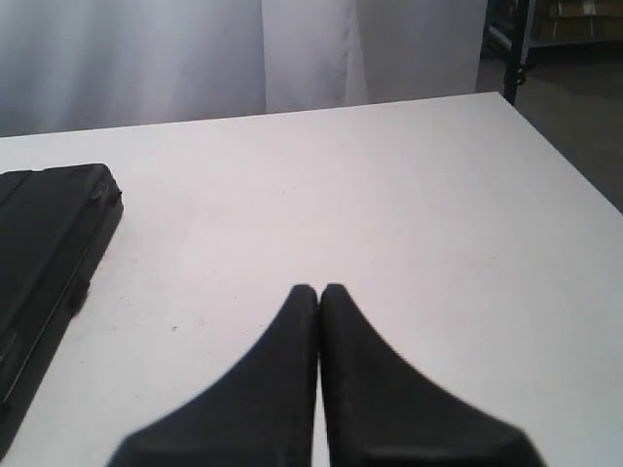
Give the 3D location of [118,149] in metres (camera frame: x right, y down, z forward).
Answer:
(-0.238, -0.080, 0.597)

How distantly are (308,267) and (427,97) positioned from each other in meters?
0.446

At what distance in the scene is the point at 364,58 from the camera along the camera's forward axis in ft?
2.312

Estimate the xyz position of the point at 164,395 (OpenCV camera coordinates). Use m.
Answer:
(-0.095, 0.118, 0.314)

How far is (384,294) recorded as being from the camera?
0.375m

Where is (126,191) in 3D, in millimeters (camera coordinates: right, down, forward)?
(-198, -24, 517)

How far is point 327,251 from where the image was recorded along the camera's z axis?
420 mm

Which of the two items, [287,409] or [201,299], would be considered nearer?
[287,409]

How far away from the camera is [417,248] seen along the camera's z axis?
0.417 meters

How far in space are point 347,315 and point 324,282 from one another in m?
0.294

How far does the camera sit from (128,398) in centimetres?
31.4

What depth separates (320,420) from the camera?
0.292 metres

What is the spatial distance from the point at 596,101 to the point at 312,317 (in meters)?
2.816

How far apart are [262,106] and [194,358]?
474 millimetres

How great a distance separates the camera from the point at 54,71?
682mm

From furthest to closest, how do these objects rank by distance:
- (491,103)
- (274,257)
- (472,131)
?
(491,103)
(472,131)
(274,257)

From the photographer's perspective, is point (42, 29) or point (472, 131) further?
point (42, 29)

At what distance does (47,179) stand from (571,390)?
0.440 meters

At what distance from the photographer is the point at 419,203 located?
470 millimetres

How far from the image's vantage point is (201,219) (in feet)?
1.535

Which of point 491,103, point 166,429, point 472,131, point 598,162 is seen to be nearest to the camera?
point 166,429

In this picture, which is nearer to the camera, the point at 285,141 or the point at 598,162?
the point at 285,141

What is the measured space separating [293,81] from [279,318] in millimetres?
654
